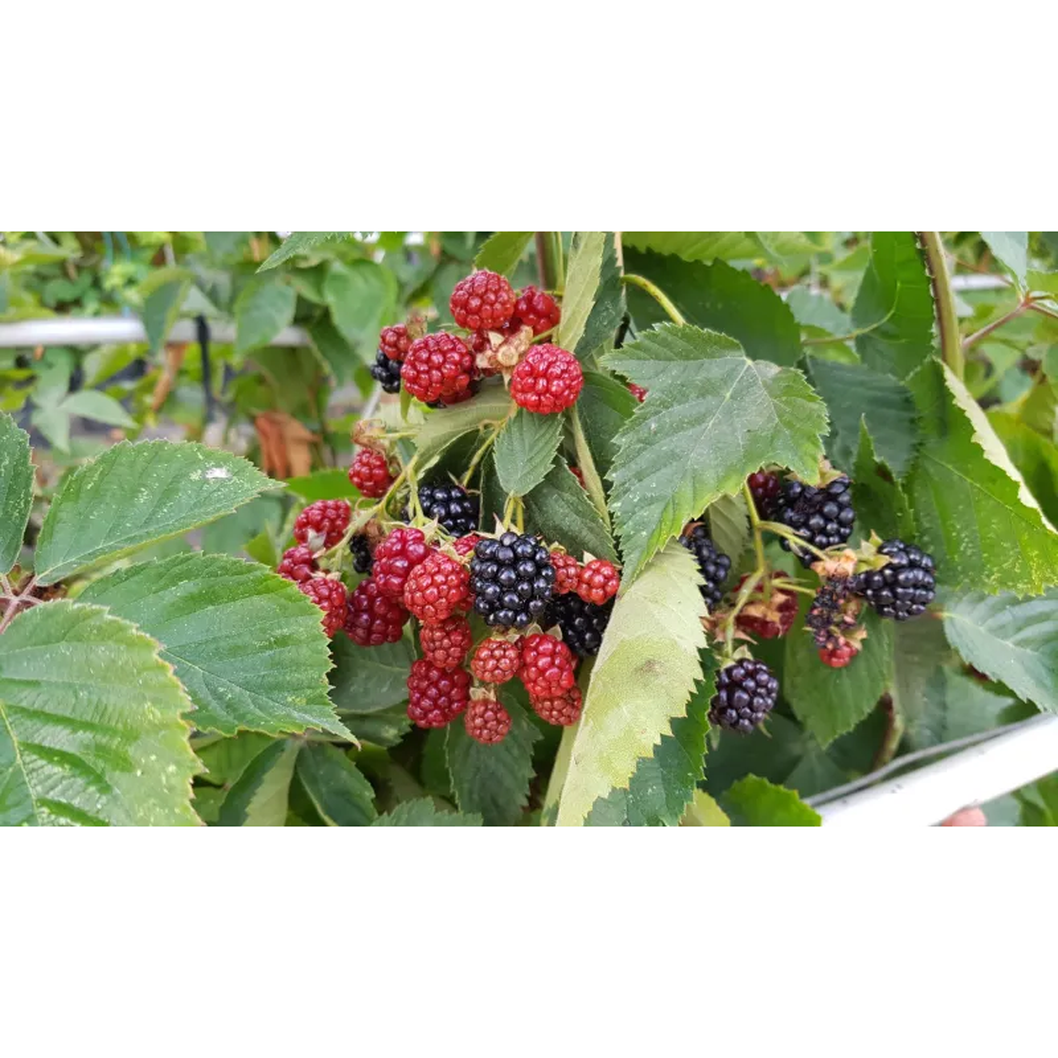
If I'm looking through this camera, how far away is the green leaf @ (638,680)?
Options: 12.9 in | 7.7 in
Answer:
12.9 in
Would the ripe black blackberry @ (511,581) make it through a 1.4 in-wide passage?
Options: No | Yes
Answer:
Yes
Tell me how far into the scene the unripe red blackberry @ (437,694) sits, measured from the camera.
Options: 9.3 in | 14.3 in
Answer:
14.3 in
